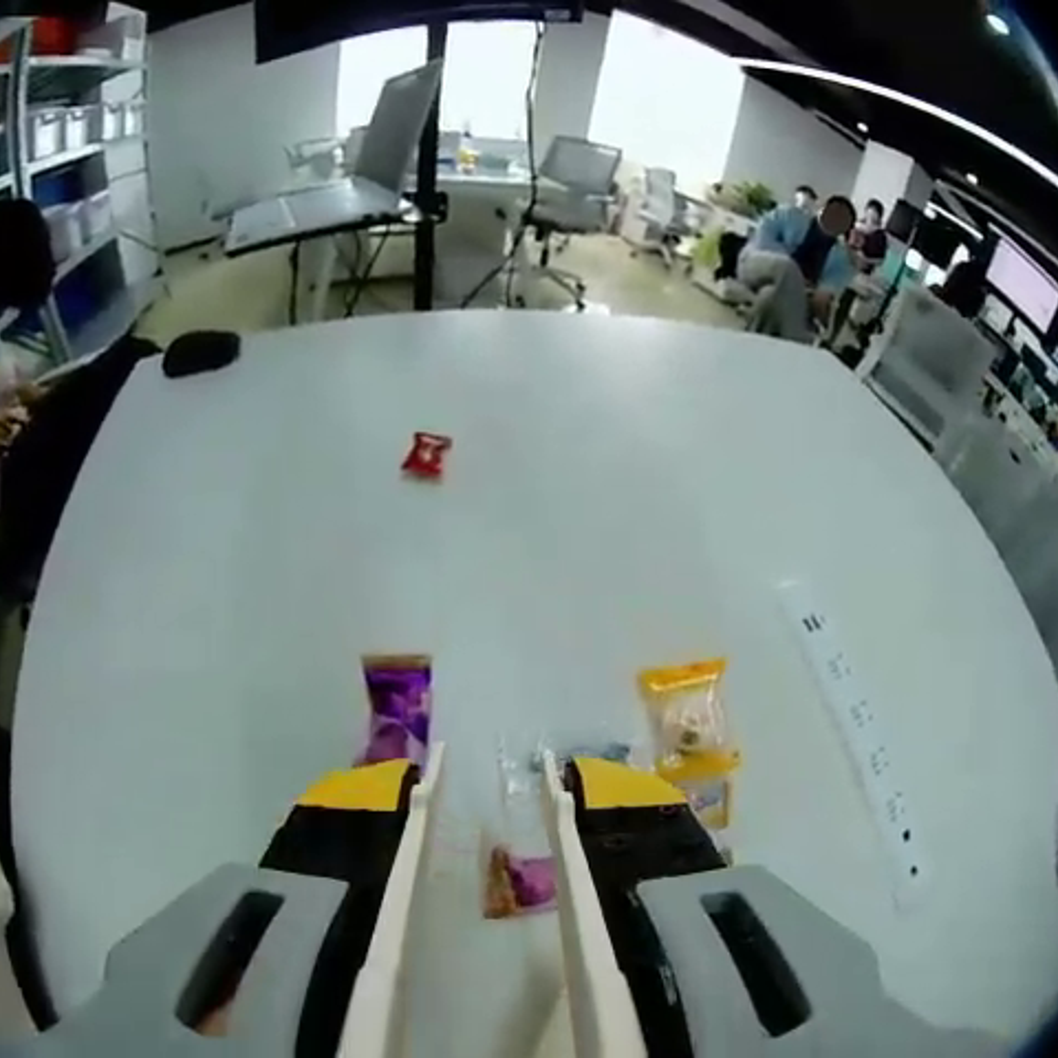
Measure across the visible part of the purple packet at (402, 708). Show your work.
Physical span ≈ 3.0 cm
Endpoints: (371, 707), (431, 710)
Apparent span = √((431 - 371)² + (710 - 707)²) = 60 px
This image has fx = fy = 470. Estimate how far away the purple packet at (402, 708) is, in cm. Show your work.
Distance from the camera = focal length × physical span / apparent span = 470 × 3.0 / 60 = 23.5 cm
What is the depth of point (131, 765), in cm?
18.5
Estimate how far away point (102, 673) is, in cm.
21.4
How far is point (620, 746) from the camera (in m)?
0.226
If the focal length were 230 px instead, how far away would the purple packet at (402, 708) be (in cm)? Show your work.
Distance from the camera = focal length × physical span / apparent span = 230 × 3.0 / 60 = 11.5 cm
